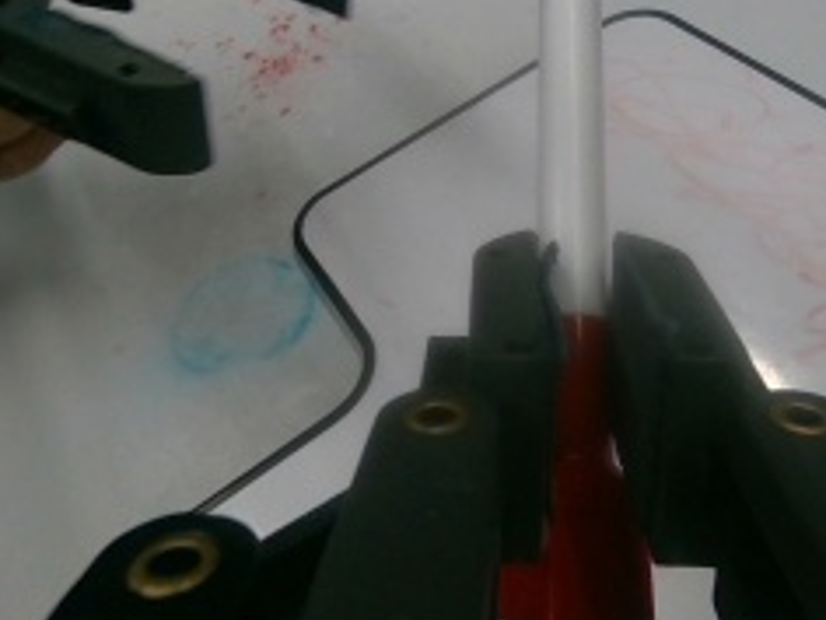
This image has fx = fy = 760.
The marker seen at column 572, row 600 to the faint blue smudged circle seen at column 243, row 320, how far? ~17.8 cm.
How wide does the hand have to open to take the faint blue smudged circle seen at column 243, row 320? ~4.6 cm.
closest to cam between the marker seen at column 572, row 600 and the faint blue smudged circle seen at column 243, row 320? The marker.
